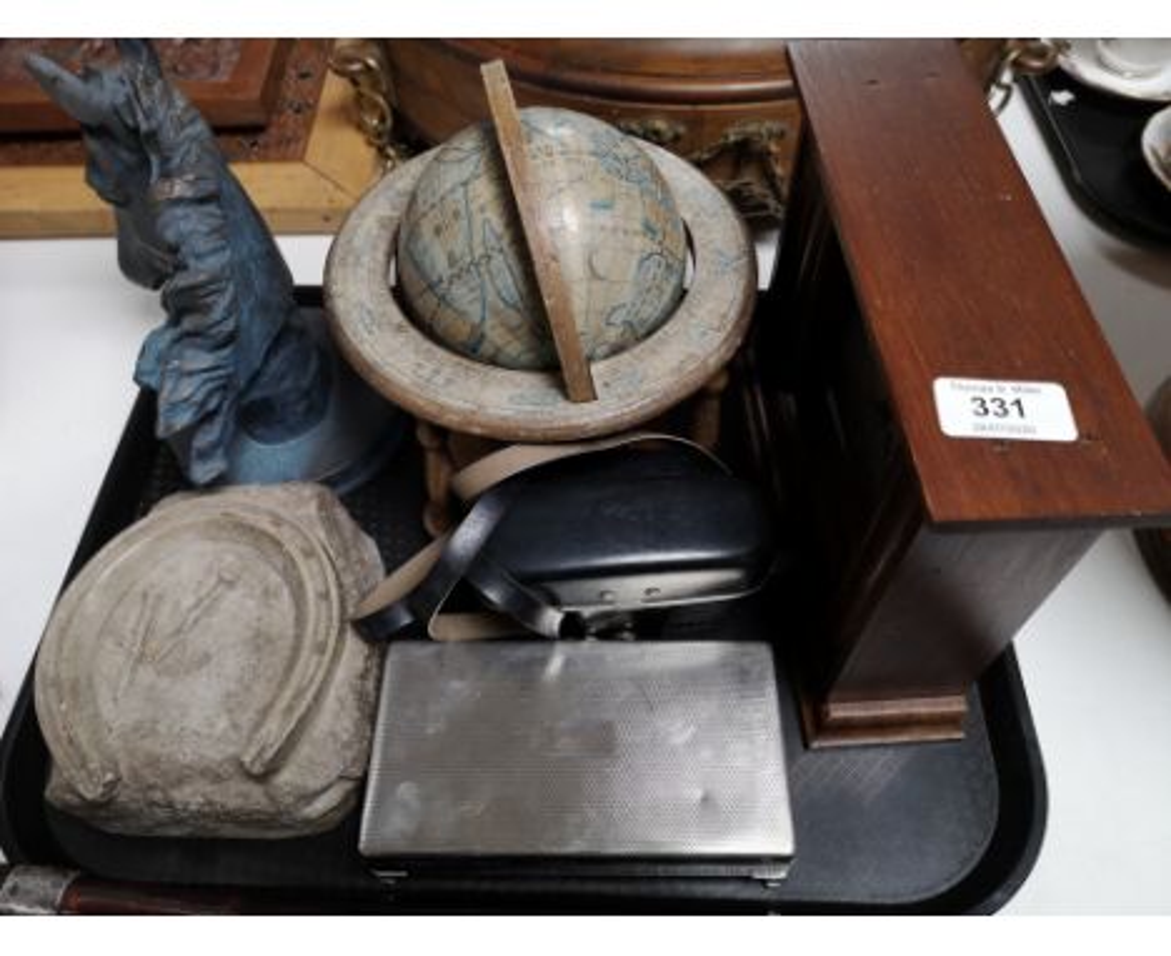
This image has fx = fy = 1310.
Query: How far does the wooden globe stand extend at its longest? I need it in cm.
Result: 18.1
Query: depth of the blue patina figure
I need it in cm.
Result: 60.2
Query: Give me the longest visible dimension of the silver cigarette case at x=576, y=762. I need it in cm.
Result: 17.8
